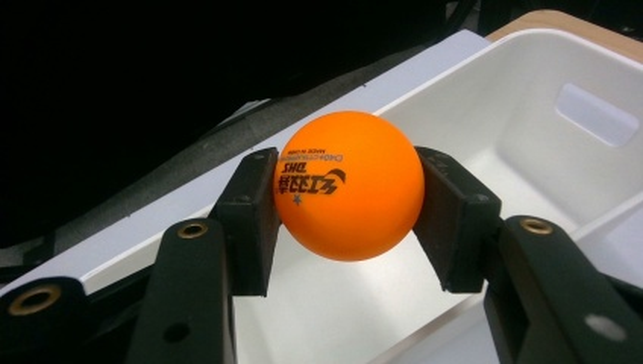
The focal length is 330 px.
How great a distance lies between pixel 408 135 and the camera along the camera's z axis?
0.191m

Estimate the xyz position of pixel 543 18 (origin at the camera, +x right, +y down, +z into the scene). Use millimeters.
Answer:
(239, -175, 351)

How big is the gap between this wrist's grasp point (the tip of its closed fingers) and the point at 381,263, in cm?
12.8

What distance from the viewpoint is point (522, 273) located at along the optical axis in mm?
61

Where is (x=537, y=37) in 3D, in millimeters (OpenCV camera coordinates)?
(115, -77, 174)

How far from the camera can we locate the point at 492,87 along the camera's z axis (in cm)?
19.5

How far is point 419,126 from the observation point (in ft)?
0.621

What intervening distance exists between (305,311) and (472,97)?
6.73 inches

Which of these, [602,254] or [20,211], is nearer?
[602,254]

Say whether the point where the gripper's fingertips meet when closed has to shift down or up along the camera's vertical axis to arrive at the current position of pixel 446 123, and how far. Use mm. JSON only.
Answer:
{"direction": "up", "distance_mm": 42}

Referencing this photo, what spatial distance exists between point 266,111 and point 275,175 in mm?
1305

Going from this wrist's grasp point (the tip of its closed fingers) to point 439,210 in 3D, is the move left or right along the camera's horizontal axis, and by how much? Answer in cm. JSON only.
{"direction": "right", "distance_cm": 2.1}

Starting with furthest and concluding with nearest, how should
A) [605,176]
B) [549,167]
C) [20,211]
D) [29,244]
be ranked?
[29,244] → [20,211] → [549,167] → [605,176]

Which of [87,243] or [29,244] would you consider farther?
[29,244]

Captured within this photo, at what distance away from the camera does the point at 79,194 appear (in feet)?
3.773

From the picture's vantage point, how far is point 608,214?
0.114m

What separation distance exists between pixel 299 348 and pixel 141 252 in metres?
0.115

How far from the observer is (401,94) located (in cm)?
30.3

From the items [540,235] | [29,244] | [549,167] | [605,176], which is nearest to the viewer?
[540,235]

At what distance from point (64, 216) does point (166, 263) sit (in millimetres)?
1442

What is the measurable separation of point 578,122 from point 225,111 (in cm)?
109.6

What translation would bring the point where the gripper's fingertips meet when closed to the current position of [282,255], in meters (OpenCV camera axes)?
(-0.034, 0.043, 0.108)

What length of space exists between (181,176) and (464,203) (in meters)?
1.325

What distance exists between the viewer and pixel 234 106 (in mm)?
1185

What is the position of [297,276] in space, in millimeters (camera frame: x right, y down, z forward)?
(-16, 67, 231)

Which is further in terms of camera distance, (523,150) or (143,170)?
(143,170)

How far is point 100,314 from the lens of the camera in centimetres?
6.3
